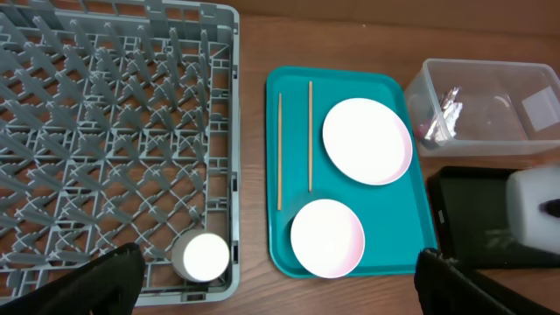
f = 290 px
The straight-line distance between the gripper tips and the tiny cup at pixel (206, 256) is 28.2 centimeters.
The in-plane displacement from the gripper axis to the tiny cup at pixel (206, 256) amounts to 9.1 centimeters to the left and 18.9 centimeters down.
